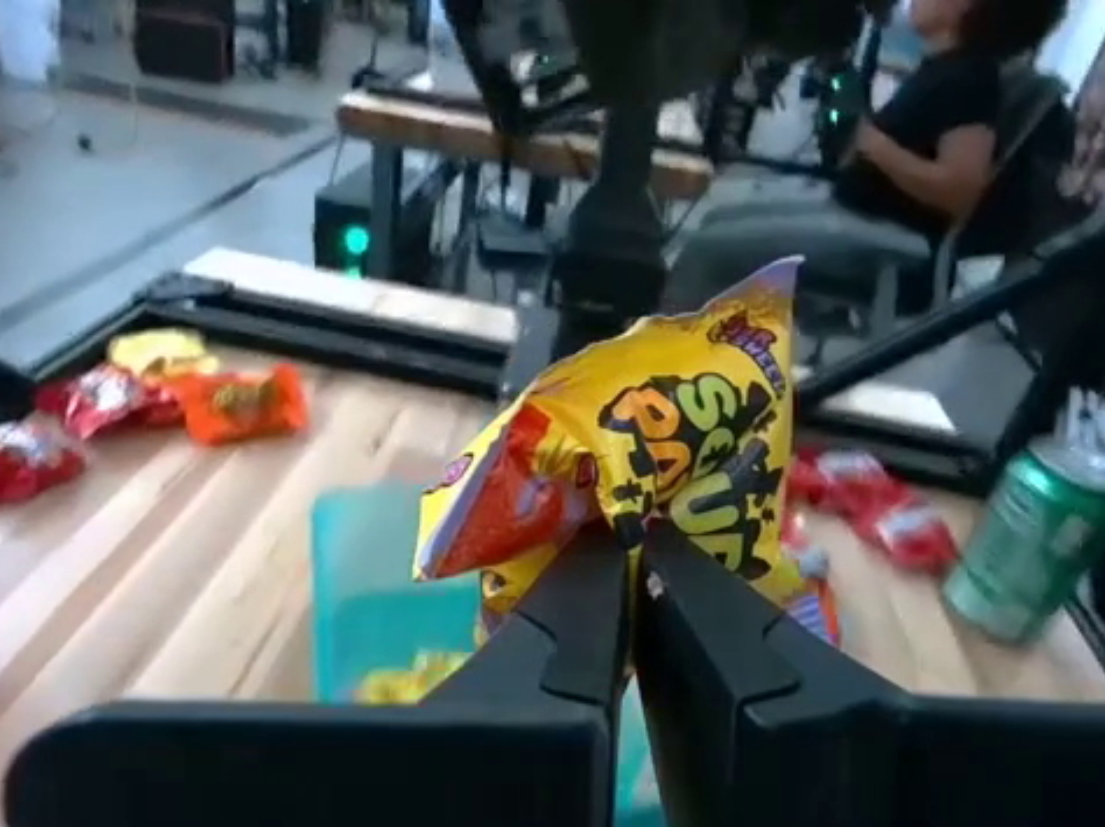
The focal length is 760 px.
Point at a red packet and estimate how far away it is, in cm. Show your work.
Pixel: (15, 457)
Edges: (1, 424), (17, 501)
Apparent size = √((17 − 1)² + (501 − 424)²) = 79 px
Physical size ≈ 4.8 cm
Depth = focal length × physical size ÷ apparent size = 760 × 4.8 ÷ 79 = 46.2 cm
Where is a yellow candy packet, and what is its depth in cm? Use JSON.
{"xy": [642, 434], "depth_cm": 10.8}
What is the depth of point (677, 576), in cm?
8.4
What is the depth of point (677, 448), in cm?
11.0
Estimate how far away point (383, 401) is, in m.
0.60
